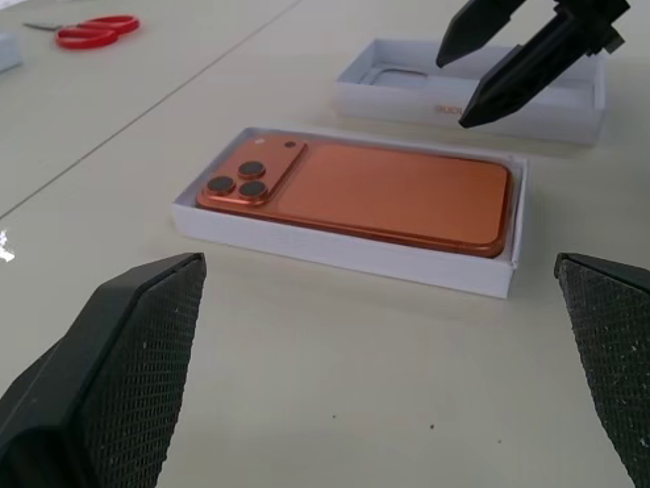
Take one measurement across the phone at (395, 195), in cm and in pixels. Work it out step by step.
Real span ≈ 15.3 cm
Edges: (216, 169), (508, 212)
Apparent span = √((508 − 216)² + (212 − 169)²) = 295 px
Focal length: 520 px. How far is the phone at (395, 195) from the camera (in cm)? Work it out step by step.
Distance from the camera = focal length × real span / apparent span = 520 × 15.3 / 295 = 27.0 cm
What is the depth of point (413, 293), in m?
0.234
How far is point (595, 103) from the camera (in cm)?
35.6
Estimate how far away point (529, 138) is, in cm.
33.5
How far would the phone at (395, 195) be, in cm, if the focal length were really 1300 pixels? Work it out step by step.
Distance from the camera = focal length × real span / apparent span = 1300 × 15.3 / 295 = 67.4 cm
